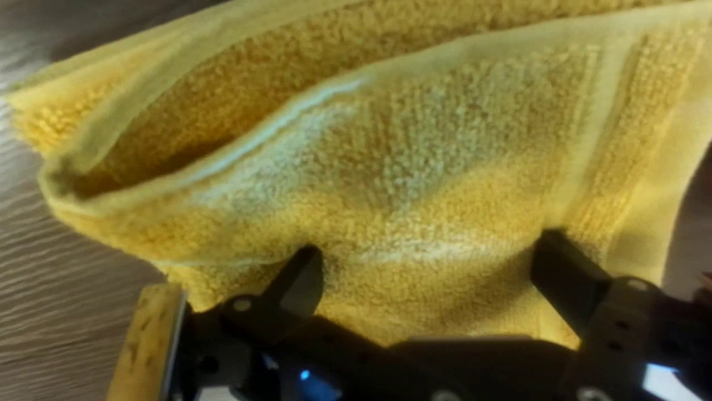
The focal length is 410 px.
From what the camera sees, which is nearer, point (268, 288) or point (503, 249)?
point (268, 288)

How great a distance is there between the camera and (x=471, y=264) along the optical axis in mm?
151

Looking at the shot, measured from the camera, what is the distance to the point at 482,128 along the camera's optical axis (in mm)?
122

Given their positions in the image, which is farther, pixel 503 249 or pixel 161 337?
pixel 503 249

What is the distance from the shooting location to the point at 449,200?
5.29 inches

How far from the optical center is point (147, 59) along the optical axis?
106 millimetres

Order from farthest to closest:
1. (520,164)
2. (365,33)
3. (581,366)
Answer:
(520,164) → (365,33) → (581,366)

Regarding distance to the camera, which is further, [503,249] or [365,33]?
[503,249]

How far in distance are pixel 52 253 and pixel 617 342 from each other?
6.86 inches

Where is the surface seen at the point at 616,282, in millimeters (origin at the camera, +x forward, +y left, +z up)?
(117, -75, -23)

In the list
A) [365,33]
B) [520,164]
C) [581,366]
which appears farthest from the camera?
[520,164]

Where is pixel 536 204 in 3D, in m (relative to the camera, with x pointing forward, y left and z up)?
(0.141, -0.063, -0.001)

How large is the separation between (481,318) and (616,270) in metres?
0.05

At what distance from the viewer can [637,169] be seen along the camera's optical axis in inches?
5.27

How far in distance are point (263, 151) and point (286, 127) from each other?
1.0cm

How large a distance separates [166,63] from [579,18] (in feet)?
0.36

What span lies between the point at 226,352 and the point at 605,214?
5.18 inches

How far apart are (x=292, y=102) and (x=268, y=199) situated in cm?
3.3

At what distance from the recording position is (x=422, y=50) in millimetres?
110

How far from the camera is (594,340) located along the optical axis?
8.6 centimetres

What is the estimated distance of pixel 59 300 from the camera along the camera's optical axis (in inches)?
6.30

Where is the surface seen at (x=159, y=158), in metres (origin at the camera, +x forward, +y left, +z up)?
(0.120, 0.058, 0.012)

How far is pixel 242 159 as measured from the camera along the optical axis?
120 mm
